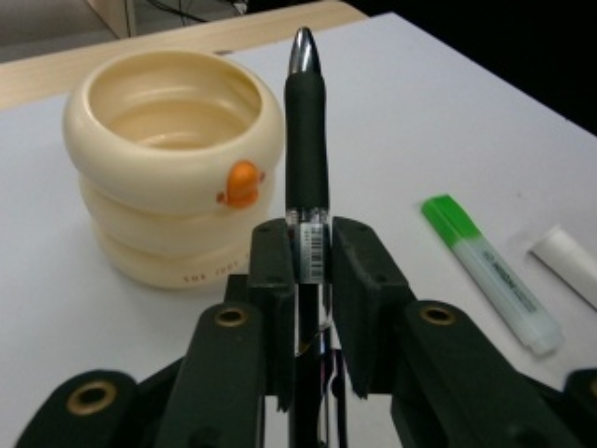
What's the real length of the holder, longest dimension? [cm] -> 12.4 centimetres
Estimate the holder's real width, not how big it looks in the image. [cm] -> 8.6 centimetres
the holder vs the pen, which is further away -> The holder
